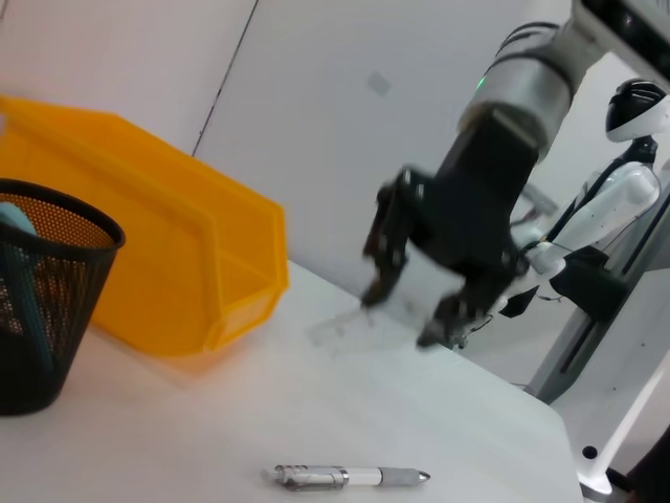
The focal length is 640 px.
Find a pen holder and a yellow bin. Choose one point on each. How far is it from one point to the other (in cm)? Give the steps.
Pen holder: pixel (54, 271), depth ≈ 32.7 cm
Yellow bin: pixel (199, 277), depth ≈ 43.4 cm
Offset in the image plane ≈ 5.2 cm
Depth offset = 43.4 − 32.7 = 10.7 cm
Straight-line distance = √(offset in the image plane² + depth offset²) = √(5.2² + 10.7²) = 11.9 cm
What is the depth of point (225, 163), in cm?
91.0
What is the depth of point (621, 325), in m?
2.025
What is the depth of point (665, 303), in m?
1.971
